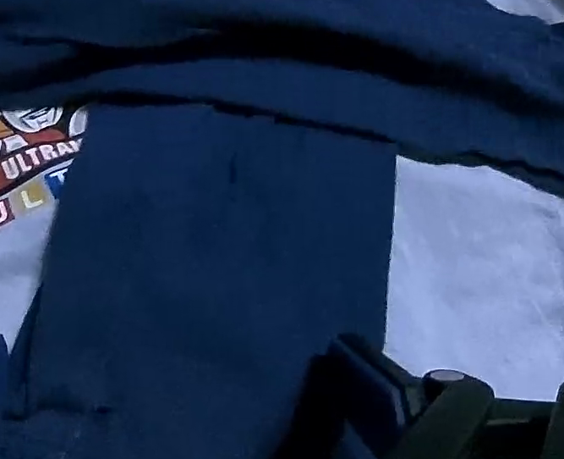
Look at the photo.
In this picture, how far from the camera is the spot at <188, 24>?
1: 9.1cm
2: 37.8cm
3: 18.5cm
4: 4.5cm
3: 18.5cm
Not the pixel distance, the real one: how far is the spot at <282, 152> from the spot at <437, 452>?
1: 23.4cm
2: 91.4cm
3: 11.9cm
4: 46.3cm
3: 11.9cm
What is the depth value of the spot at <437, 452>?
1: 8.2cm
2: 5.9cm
1: 8.2cm
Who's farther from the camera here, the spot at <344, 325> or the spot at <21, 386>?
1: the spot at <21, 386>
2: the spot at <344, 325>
2: the spot at <344, 325>
